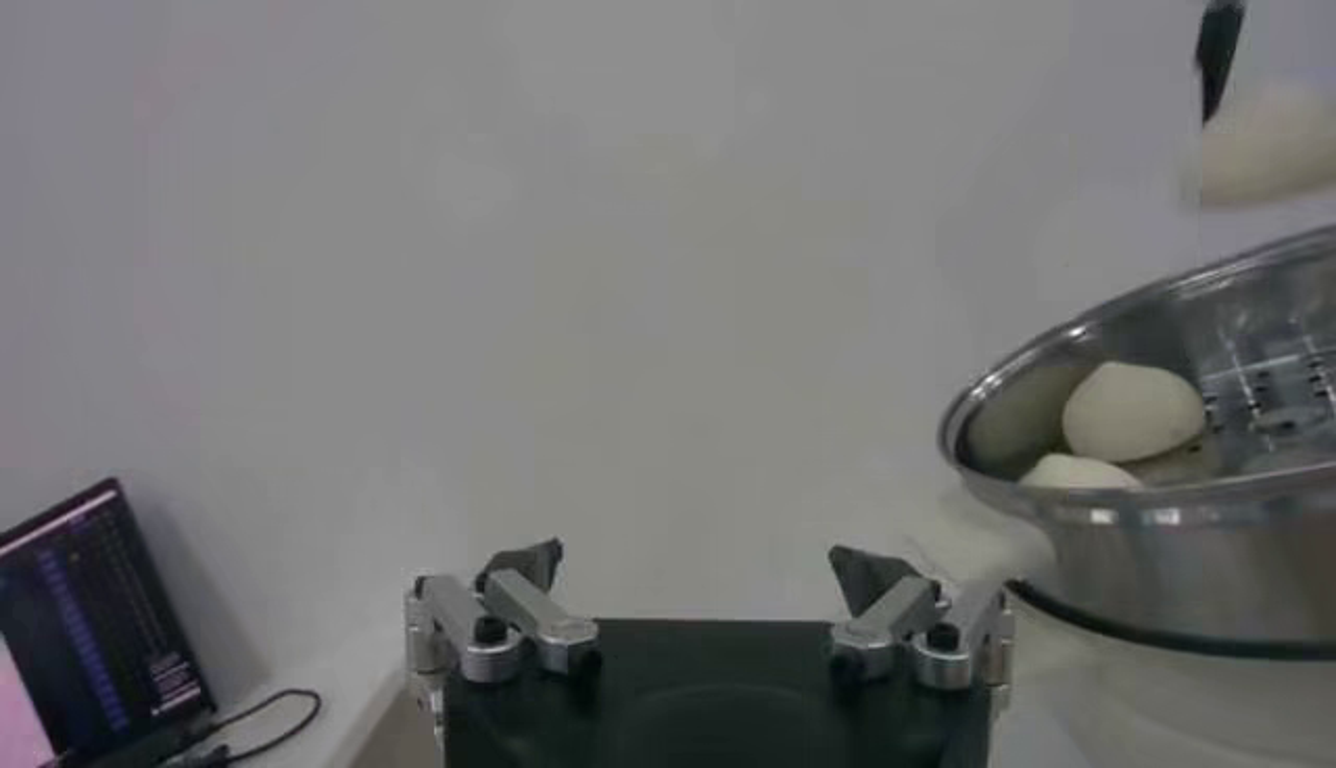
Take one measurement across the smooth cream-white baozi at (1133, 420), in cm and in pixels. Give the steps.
Real size ≈ 5.9 cm
Opposite edges: (1133, 366), (1133, 460)
Size in pixels = 460 - 366 = 94 px
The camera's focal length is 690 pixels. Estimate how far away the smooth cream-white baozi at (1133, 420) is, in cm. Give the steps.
Depth = focal length · real size / size in pixels = 690 · 5.9 / 94 = 43.3 cm
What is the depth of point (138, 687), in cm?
66.8
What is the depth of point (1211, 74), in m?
0.346
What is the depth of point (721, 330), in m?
0.658
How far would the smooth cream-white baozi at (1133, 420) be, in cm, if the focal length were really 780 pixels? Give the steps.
Depth = focal length · real size / size in pixels = 780 · 5.9 / 94 = 49.0 cm
